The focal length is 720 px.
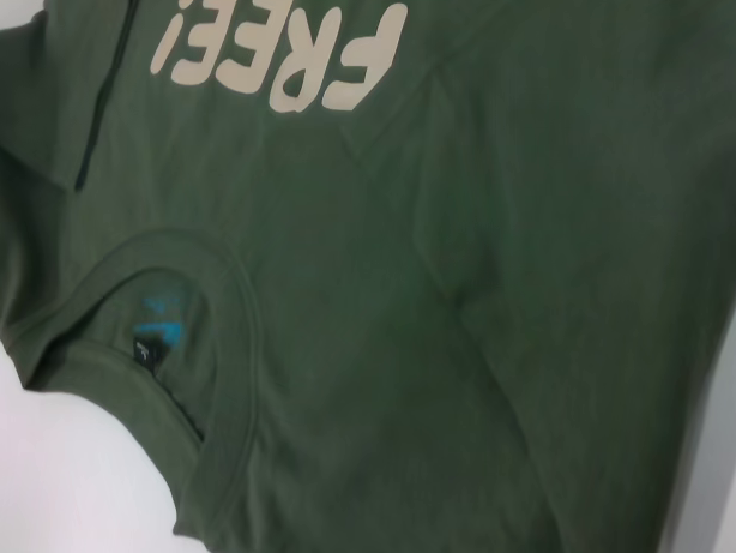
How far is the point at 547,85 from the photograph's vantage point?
9.93 inches

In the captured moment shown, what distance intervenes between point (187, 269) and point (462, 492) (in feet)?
0.580

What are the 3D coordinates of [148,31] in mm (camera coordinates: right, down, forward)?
(-125, -139, 421)

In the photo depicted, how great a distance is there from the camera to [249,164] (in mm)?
340

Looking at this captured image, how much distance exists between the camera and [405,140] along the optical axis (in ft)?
0.937

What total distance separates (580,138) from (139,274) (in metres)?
0.232

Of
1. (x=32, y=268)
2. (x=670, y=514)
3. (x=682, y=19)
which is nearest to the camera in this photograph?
(x=670, y=514)

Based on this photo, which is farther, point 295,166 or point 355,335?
point 295,166

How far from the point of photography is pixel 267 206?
0.325m

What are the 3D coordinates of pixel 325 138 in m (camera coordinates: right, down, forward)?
(-0.018, -0.059, 0.313)

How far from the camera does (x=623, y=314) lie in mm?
217

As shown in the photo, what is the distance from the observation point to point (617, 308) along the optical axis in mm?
218

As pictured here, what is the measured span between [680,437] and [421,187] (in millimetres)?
126

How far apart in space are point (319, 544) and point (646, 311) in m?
0.143

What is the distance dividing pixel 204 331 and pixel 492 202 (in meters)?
0.149

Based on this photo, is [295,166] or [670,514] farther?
[295,166]

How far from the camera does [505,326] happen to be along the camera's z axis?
0.787 feet

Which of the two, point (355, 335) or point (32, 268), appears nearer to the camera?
point (355, 335)

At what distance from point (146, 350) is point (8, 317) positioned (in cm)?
11.2

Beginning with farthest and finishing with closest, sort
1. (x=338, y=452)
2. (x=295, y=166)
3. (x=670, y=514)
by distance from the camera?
(x=295, y=166)
(x=338, y=452)
(x=670, y=514)

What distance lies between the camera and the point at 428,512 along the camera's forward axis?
244 mm

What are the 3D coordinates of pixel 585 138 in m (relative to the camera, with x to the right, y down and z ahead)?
(0.071, -0.045, 0.237)

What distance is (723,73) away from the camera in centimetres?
21.5
